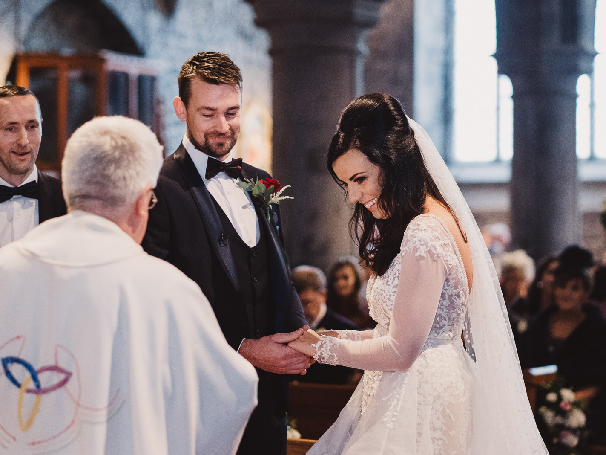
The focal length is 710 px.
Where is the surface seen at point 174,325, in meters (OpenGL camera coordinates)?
(-0.29, -0.22, -1.64)

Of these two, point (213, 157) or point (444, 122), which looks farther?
point (444, 122)

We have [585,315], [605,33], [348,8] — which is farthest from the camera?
[605,33]

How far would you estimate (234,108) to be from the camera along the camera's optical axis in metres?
2.55

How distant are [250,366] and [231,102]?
1132mm

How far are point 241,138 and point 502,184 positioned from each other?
690 cm

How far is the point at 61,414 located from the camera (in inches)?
62.9

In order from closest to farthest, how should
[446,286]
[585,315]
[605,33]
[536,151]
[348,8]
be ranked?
[446,286]
[585,315]
[348,8]
[536,151]
[605,33]

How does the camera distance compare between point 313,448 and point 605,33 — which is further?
point 605,33

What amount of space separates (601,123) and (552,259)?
10852mm

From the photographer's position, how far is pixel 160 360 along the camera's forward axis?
162 centimetres

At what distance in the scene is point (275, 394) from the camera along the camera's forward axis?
2.66 meters

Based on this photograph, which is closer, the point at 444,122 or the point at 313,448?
the point at 313,448

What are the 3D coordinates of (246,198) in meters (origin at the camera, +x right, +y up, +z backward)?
(-0.21, 0.11, -2.73)

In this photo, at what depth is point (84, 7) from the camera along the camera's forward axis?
9.76 meters

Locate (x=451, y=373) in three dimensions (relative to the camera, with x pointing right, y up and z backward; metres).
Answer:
(0.52, -0.51, -2.46)

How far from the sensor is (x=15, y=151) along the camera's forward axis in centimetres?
269

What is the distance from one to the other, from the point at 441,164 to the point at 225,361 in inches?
51.6

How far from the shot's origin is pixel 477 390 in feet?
8.23

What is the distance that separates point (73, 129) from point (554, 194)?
6.15 m

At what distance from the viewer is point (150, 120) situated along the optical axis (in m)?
10.4

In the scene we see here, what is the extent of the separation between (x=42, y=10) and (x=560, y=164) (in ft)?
22.4

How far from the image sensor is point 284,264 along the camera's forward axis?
8.66ft
